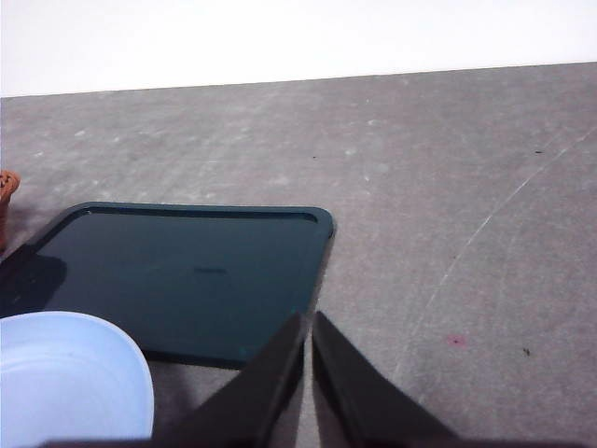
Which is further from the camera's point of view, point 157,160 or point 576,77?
point 576,77

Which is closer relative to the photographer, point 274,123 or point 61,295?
point 61,295

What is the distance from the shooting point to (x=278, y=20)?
657 mm

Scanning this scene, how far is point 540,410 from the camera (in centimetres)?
20.8

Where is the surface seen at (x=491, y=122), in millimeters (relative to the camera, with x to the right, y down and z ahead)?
(211, -115, 485)

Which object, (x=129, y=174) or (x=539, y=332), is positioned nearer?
(x=539, y=332)

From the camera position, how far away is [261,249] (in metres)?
0.33

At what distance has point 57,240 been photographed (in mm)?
381

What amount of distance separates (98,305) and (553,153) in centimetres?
42.2

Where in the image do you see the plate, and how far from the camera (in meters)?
(65, 374), 0.258 meters

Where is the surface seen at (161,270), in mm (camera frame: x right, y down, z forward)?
(-111, 36, 324)

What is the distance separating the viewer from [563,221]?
32.6cm

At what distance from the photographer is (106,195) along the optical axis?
450 millimetres

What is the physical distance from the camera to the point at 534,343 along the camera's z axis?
0.24 m

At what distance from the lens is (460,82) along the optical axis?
60.8cm

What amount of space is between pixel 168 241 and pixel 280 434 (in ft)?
1.00

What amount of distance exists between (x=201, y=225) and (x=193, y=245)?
0.092 ft
